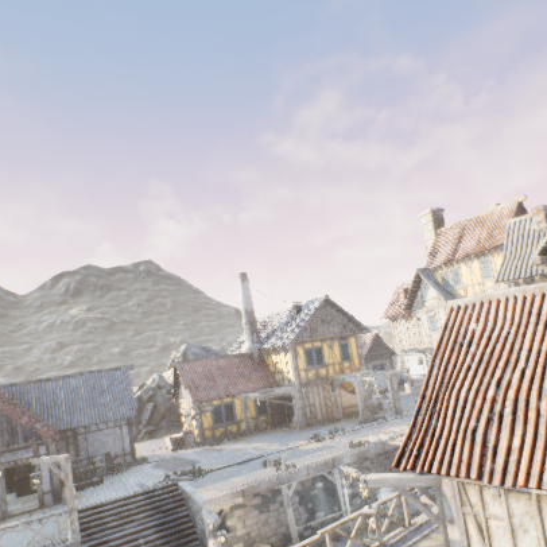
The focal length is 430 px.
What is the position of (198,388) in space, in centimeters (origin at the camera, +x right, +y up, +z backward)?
(-514, -819, -2961)

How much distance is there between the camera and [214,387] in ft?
98.9

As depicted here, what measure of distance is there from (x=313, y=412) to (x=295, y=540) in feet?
39.2

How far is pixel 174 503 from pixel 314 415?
12487 mm

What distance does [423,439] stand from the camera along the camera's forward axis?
775cm

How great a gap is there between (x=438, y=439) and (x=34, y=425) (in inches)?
754

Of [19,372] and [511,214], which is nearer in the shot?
[511,214]

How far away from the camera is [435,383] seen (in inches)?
340

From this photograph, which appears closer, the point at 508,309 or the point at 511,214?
the point at 508,309

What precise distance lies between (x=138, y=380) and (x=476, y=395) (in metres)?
74.3

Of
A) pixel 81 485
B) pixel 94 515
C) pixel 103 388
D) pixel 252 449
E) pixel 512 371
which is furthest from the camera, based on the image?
pixel 103 388

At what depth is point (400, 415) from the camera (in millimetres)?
27187

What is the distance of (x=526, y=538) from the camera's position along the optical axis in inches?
233

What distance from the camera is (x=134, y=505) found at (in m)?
18.7

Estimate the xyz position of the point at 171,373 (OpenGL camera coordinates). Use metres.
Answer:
(-8.96, -9.17, -38.18)

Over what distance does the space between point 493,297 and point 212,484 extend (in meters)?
15.4

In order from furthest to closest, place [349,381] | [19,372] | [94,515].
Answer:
[19,372] > [349,381] > [94,515]

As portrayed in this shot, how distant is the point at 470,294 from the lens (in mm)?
28933

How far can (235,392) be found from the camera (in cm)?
2999

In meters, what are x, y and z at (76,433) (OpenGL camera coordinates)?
(-11.63, -9.61, -25.34)

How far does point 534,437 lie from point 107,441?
83.5ft

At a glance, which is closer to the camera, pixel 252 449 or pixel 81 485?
pixel 81 485

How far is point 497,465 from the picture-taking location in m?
6.41
